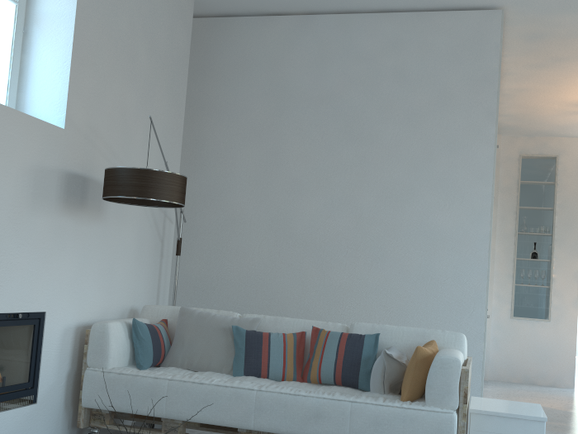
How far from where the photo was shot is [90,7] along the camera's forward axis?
4308 mm

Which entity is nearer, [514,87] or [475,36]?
[475,36]

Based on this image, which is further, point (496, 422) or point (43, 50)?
point (43, 50)

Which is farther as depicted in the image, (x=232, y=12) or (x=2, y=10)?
(x=232, y=12)

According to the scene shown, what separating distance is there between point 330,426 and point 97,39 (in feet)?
8.61

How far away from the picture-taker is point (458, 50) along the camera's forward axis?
18.2ft

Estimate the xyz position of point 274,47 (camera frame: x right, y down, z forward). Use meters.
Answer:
(-0.12, -1.36, 5.93)

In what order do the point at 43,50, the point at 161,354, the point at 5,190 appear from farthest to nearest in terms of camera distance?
the point at 161,354 > the point at 43,50 > the point at 5,190

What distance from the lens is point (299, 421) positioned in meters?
3.84

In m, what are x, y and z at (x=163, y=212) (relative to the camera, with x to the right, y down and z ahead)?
(-0.93, -0.03, 5.41)

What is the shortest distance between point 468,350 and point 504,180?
4988 mm

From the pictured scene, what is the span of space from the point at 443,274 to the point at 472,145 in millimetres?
981

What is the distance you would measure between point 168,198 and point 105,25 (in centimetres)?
124

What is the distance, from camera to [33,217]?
3.86 metres

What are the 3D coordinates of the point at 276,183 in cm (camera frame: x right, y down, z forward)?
(-10, -27, 580)

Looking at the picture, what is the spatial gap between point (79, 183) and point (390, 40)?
271 centimetres

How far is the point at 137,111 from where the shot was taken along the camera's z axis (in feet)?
16.2

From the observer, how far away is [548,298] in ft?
31.2

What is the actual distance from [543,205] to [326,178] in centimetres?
497

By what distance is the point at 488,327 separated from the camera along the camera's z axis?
9549 mm

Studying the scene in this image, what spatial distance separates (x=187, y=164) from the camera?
6.02 meters

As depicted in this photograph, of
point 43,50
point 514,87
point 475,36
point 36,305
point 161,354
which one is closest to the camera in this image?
point 36,305

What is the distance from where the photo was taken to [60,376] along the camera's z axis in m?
4.18
